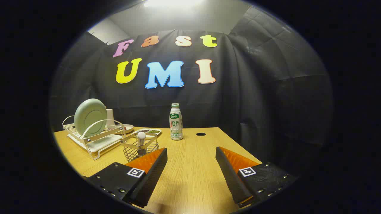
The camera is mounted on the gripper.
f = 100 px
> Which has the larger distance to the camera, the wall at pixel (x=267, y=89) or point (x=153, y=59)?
point (x=153, y=59)
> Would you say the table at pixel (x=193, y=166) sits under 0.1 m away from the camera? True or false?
false
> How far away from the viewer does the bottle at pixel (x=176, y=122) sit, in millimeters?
435 mm
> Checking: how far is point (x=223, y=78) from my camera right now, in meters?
0.820 m
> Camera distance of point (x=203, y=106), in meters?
0.821 m
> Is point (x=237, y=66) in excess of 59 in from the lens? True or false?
false
